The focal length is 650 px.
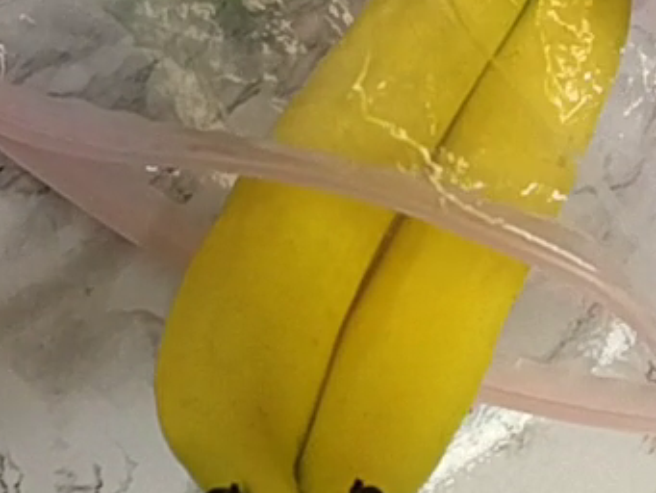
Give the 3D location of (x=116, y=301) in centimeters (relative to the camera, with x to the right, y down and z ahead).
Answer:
(-6.3, 1.7, 18.7)

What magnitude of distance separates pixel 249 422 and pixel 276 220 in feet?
0.126

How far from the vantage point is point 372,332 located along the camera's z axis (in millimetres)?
124

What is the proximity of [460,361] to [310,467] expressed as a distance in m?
0.037

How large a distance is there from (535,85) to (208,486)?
111mm

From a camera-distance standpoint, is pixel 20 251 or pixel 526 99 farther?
pixel 20 251

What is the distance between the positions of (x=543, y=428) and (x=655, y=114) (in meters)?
0.116

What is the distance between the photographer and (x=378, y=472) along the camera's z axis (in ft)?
0.376

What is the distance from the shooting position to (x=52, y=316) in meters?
0.184

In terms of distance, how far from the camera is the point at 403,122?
137 mm

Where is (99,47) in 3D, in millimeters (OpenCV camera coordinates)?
(-71, -61, 186)

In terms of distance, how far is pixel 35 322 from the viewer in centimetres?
18.3

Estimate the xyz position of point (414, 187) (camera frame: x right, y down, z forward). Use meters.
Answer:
(0.018, -0.012, 0.134)

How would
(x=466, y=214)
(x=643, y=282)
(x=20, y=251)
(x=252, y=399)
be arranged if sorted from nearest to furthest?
(x=252, y=399) < (x=466, y=214) < (x=20, y=251) < (x=643, y=282)

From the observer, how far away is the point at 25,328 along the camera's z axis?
0.600 feet

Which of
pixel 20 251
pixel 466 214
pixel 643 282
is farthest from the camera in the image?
pixel 643 282

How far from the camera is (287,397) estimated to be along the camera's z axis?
0.114m

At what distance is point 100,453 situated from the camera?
0.609 ft

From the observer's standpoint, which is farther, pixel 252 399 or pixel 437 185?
pixel 437 185

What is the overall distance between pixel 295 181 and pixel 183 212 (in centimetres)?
6.6

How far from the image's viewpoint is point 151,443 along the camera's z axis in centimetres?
18.8

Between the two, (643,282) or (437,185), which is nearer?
(437,185)

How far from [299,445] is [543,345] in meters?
0.119
